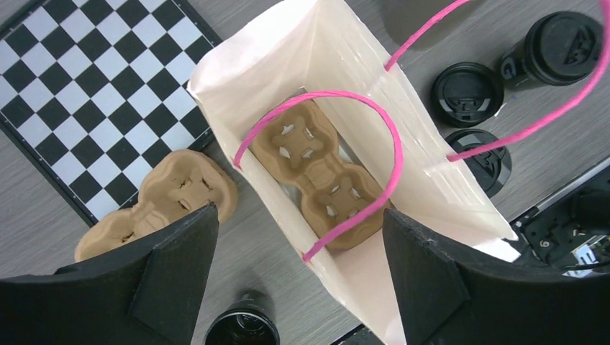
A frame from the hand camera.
Q: is the black lid at (467, 95) thinner than 5 centimetres across
A: no
Q: Is it the checkerboard at (100, 57) or the bag at (244, 71) that's farther from the camera?
A: the checkerboard
Q: If you measured straight from the cup at (553, 57) to the checkerboard at (100, 57) with a ruler, what would you get?
A: approximately 59.3 centimetres
Q: Estimate the distance from the camera to the cup at (553, 57).
A: approximately 36.8 centimetres
